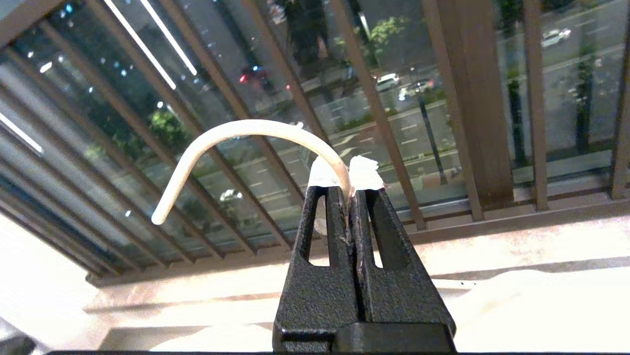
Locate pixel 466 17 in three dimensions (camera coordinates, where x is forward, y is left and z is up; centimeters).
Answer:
(48.5, -22.7, 23.8)

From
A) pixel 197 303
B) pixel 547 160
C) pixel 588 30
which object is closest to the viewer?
pixel 588 30

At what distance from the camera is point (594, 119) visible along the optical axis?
57.4 cm

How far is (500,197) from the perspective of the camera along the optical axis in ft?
2.337

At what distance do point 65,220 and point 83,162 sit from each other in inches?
15.59

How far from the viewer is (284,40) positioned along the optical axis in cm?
58.4

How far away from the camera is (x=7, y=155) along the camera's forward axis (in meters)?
0.956

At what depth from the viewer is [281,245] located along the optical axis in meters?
1.031

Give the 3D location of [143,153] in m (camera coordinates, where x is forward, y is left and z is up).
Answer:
(0.878, 0.461, 0.066)

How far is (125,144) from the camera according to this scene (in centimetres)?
86.8

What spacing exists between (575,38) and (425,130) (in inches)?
10.41

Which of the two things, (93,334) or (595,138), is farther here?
(93,334)

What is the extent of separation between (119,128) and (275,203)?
1.459 ft

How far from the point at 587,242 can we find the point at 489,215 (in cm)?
17.1

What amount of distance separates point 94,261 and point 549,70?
162.4 cm

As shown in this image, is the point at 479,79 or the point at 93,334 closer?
the point at 479,79

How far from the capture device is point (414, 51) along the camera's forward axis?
55.2 centimetres

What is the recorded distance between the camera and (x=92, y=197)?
1.067 meters

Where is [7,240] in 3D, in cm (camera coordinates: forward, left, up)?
(119.9, 112.9, -23.1)

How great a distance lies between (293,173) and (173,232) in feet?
1.810

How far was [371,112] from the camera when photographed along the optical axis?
0.641 metres

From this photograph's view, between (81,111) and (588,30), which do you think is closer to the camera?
(588,30)

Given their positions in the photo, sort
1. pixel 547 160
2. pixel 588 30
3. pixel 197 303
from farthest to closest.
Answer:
pixel 197 303
pixel 547 160
pixel 588 30
